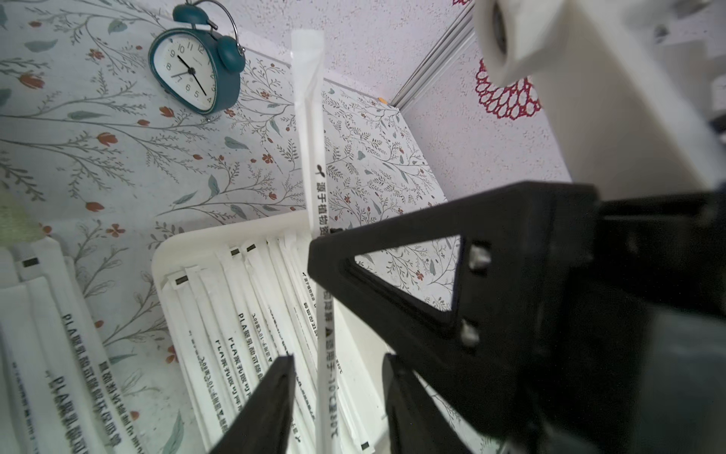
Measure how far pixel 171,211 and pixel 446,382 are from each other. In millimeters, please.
approx. 273mm

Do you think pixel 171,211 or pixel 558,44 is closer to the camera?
pixel 558,44

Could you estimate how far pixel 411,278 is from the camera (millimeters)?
approx. 420mm

